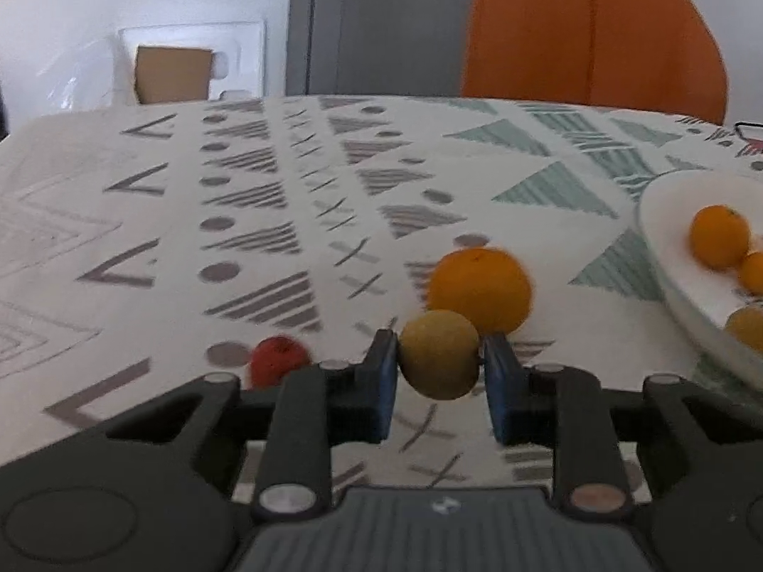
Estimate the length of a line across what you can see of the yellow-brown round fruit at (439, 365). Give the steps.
True span ~ 2.4 cm
Opposite edges: (439, 310), (439, 401)
Apparent span = 401 - 310 = 91 px
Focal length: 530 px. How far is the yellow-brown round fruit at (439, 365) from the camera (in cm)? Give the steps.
Distance from the camera = focal length * true span / apparent span = 530 * 2.4 / 91 = 14.0 cm
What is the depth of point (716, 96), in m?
0.761
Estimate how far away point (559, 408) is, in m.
0.087
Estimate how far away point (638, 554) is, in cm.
4.8
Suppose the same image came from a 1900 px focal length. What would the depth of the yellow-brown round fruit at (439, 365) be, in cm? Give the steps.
Distance from the camera = focal length * true span / apparent span = 1900 * 2.4 / 91 = 50.1 cm
